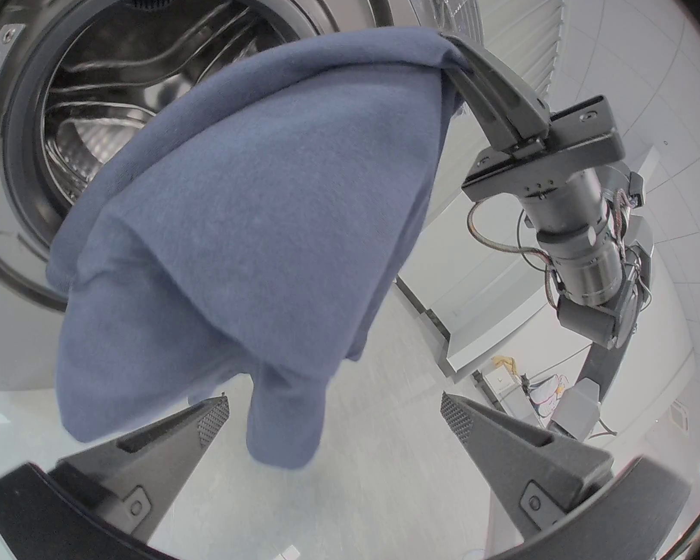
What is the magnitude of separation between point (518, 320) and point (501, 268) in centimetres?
92.8

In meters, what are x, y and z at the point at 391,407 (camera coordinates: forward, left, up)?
(0.918, -0.197, -0.571)

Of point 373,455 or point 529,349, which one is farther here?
point 529,349

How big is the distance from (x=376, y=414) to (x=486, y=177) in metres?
0.911

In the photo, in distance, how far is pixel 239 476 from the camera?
1.112 feet

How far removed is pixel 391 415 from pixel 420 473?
281 millimetres

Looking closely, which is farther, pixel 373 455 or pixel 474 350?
pixel 474 350

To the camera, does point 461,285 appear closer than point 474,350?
No

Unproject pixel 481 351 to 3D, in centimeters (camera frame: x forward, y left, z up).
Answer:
(152.9, -101.0, -53.5)

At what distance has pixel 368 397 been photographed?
85.4 centimetres

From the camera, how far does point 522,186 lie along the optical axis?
11.5 centimetres

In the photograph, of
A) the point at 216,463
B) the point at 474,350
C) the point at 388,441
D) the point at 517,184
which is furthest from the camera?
the point at 474,350

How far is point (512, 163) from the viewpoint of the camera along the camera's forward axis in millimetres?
113

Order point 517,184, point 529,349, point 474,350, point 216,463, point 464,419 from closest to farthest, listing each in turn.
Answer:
point 464,419 < point 517,184 < point 216,463 < point 474,350 < point 529,349

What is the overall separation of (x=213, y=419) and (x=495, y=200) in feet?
8.867

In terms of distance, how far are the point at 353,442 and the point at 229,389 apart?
0.436 metres

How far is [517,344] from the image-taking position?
1.941 metres

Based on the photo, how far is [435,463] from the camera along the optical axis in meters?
0.819

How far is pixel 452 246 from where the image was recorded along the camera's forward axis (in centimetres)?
230.7

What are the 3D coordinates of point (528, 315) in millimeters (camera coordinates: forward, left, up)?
(1394, -1314, -247)

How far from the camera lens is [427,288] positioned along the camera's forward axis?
2449mm

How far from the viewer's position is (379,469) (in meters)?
0.609

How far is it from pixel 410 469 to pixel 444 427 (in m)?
0.525
